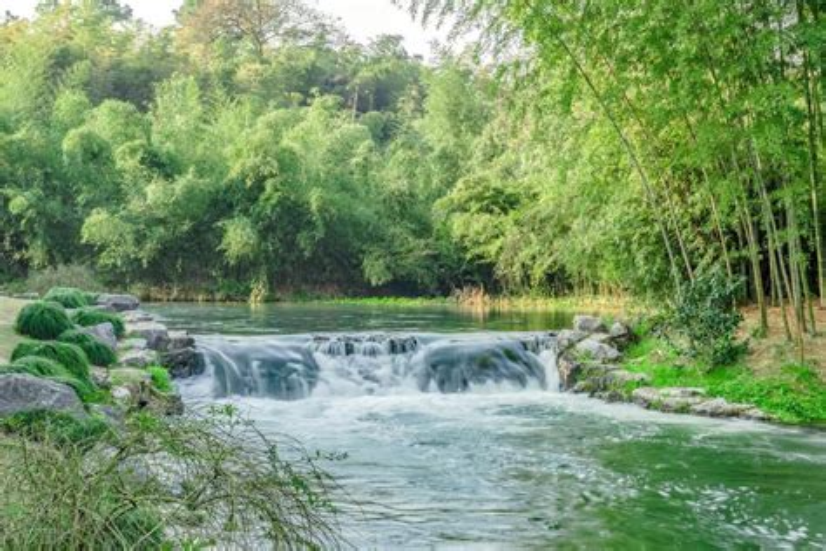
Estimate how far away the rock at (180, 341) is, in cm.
1214.8
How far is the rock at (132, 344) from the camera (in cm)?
1112.1
